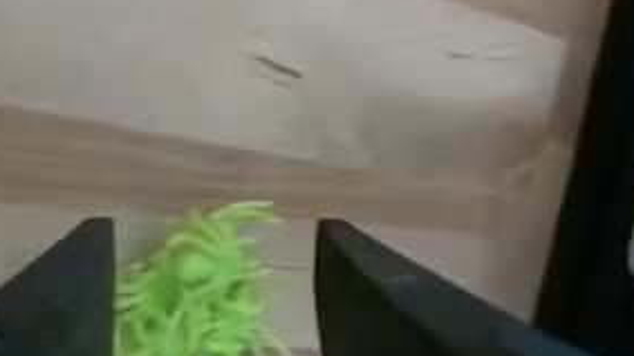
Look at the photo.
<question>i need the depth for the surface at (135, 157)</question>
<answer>0.142 metres</answer>
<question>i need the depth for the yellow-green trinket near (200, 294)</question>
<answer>0.155 metres</answer>
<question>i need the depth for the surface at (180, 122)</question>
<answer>0.146 metres</answer>
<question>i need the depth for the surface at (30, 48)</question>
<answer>0.126 metres</answer>
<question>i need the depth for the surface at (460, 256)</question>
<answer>0.198 metres</answer>
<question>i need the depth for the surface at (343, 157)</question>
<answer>0.171 metres</answer>
